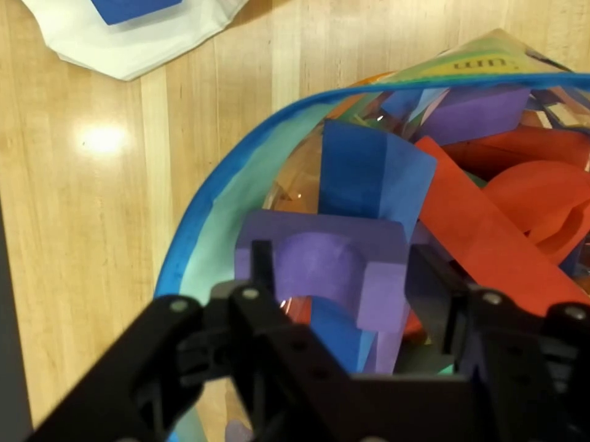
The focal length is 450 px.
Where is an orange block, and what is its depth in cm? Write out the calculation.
Location: (468, 224)
Endpoints: (462, 265), (508, 219)
Apparent size = √((508 - 462)² + (265 - 219)²) = 65 px
Physical size ≈ 3.6 cm
Distance = focal length × physical size / apparent size = 450 × 3.6 / 65 = 24.9 cm
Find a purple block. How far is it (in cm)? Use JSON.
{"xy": [479, 112], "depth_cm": 30.5}
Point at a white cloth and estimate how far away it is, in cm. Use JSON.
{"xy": [121, 50], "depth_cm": 43.7}
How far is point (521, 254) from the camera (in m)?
0.251
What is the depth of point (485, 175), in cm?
33.0
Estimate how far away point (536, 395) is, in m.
0.081
